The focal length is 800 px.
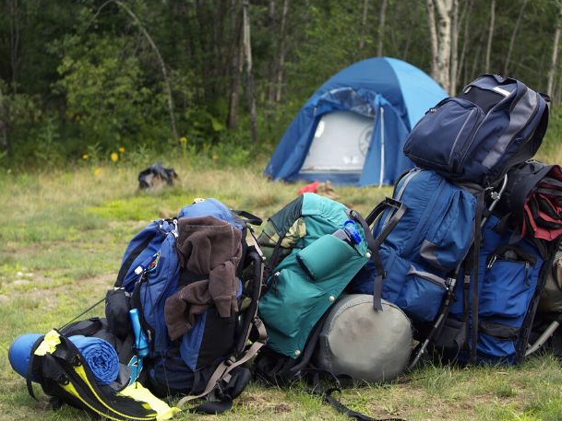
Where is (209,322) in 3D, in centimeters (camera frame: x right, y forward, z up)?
(-34, 384, -54)

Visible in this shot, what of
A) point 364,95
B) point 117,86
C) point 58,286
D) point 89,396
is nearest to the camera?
point 89,396

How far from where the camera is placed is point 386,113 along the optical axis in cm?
1177

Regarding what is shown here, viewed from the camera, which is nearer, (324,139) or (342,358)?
(342,358)

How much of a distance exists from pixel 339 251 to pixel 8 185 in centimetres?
964

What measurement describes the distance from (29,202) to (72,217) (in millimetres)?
1767

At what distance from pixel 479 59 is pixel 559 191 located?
21847mm

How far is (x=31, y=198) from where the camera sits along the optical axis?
11.3m

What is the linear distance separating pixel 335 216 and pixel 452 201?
2.01 ft

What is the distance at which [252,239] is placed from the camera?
4.20 m

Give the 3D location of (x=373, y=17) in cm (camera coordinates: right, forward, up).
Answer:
(244, 2111, 511)

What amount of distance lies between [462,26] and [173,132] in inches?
422

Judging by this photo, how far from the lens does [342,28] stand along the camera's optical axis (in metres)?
18.8

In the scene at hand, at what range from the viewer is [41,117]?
18.8 meters

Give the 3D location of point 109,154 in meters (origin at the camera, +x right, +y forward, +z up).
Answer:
(-3.61, 16.81, 1.18)

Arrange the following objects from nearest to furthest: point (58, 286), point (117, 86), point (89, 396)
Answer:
point (89, 396) < point (58, 286) < point (117, 86)

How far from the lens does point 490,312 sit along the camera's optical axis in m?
4.18

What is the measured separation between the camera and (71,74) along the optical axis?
679 inches

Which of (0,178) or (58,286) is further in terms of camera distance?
(0,178)

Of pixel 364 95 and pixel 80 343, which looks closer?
pixel 80 343

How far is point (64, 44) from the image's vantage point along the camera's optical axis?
16.6 m

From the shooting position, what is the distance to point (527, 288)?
4177mm

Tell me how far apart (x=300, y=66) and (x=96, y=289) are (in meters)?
13.4
